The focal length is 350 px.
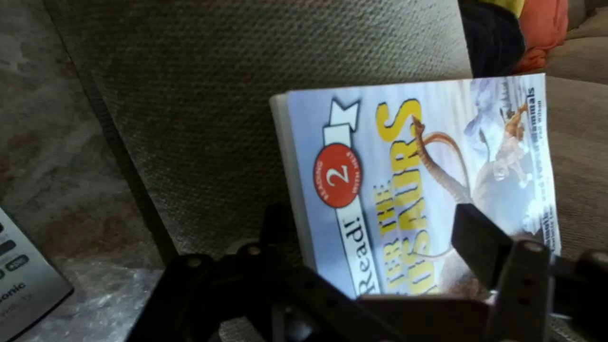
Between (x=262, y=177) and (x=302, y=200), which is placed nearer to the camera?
(x=302, y=200)

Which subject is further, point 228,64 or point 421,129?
point 421,129

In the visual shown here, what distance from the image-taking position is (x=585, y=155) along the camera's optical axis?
39.1 cm

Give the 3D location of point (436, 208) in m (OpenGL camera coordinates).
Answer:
(0.066, -0.018, -0.176)

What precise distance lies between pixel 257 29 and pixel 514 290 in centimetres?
12.4

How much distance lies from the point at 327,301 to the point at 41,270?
161 millimetres

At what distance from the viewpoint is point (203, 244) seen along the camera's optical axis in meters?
0.181

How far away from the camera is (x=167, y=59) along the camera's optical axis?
14.7 cm

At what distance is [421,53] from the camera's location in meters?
0.177

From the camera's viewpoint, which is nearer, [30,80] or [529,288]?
[529,288]

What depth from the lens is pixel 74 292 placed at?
0.190m

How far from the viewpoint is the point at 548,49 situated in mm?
877

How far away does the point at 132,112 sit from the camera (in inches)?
6.68

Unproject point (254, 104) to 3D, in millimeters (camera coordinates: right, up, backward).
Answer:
(-22, 29, -146)

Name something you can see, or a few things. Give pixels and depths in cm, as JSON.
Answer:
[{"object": "mottled side table", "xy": [80, 204], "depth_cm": 20.5}, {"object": "remote control", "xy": [28, 290], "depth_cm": 16.7}]

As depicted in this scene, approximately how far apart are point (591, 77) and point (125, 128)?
92.4cm

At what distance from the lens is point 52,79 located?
0.650 ft

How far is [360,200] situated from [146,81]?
0.108m
